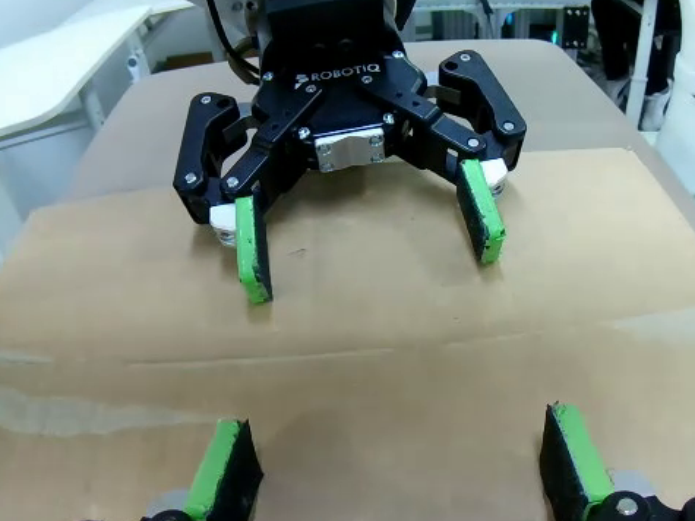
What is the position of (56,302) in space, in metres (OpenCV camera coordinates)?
(-0.135, 0.019, 0.221)

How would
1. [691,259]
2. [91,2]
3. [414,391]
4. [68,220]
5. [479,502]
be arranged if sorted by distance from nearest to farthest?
[479,502]
[414,391]
[691,259]
[68,220]
[91,2]

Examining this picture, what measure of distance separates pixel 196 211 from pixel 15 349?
0.104 m

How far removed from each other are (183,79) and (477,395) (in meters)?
0.629

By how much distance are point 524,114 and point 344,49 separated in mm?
329

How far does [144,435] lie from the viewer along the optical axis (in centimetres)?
16.6

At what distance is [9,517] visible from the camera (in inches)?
5.53

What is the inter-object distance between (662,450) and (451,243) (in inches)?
4.83

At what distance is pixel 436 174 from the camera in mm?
241

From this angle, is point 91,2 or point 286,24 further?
point 91,2

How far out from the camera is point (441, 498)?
140 millimetres

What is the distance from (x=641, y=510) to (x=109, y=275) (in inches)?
8.92

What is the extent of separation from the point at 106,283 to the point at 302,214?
98mm

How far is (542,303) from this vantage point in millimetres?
194

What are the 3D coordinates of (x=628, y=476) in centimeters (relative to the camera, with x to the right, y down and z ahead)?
(6.3, 4.8, 10.1)

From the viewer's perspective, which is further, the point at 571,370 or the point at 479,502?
the point at 571,370

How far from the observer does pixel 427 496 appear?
14.2 centimetres

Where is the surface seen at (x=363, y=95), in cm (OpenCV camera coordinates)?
(0.7, -7.4, 23.1)

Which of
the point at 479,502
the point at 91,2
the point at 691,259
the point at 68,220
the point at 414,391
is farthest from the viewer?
the point at 91,2

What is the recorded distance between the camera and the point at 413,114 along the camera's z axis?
0.725 ft

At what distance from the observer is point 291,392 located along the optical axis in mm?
175

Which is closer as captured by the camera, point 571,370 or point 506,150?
point 571,370

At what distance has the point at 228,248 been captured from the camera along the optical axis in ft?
0.778
